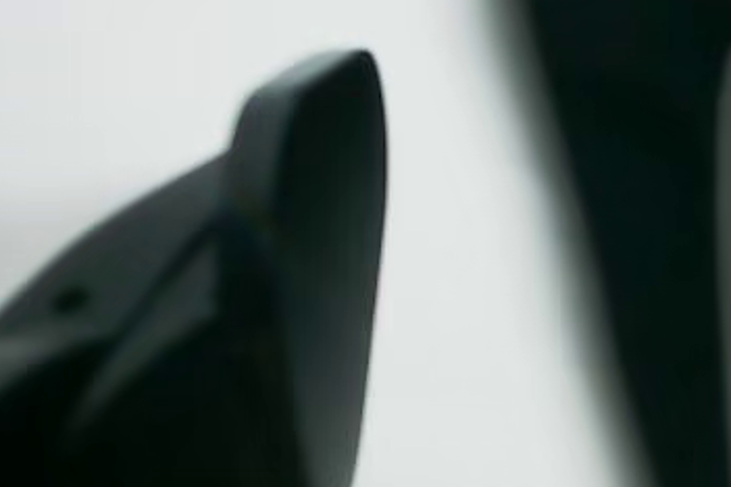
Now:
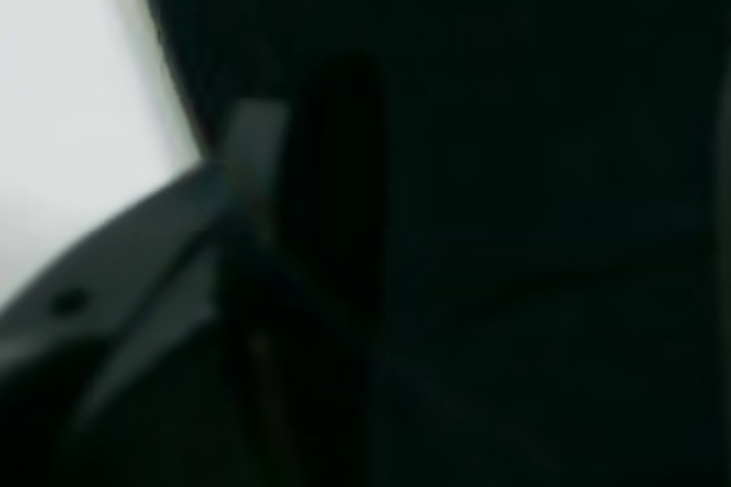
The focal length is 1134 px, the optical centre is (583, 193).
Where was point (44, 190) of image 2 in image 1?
[427, 476]
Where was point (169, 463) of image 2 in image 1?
on the gripper
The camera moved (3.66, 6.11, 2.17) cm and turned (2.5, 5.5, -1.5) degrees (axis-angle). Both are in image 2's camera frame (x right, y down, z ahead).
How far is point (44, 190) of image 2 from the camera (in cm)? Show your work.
In image 1: (427, 476)
Lens distortion: small
Without the rotation = (427, 476) rotated by (-2.5, -5.5, 1.5) degrees = (303, 529)
Shift in y = 529 − 190 = 339 px
Pixels from centre = 529 − 193 = 336 px
Depth = (focal length × move down − pixels from centre × move ahead) / shift = (1134 × 6.11 − 336 × 2.17) / 339 = (6928.74 − 729.12) / 339 = 6199.62 / 339 = 18.3 cm
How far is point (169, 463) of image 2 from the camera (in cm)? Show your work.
In image 1: it moves with the camera, so can't triangulate
Depth ≈ 8.3 cm
